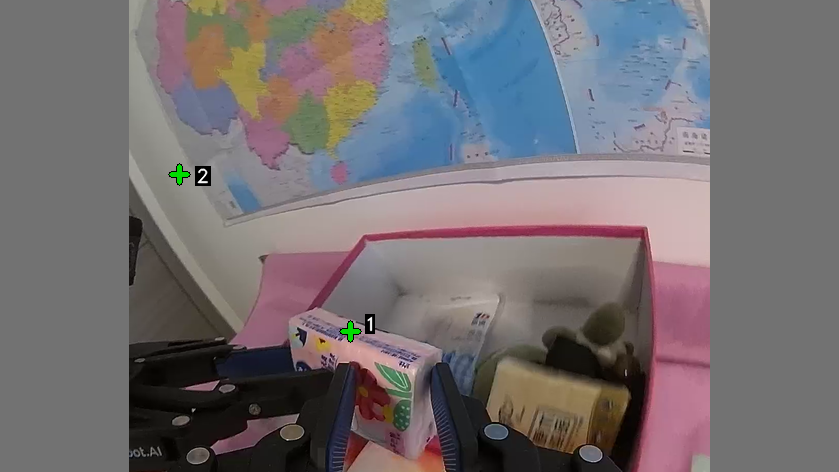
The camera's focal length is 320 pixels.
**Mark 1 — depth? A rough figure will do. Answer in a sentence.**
It's about 5 inches away.

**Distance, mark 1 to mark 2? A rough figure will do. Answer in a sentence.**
I'd say 35 inches.

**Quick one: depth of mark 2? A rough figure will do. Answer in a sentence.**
I'd estimate 28 inches.

